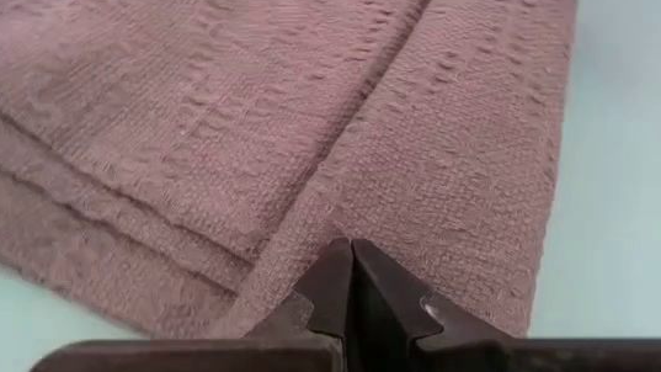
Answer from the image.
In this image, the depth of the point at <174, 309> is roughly 124 millimetres.
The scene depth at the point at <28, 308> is 128 millimetres.
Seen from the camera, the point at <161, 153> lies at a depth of 145 millimetres.
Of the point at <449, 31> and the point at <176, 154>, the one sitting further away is the point at <449, 31>.
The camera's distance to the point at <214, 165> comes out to 144 millimetres.
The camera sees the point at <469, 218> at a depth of 127 millimetres.
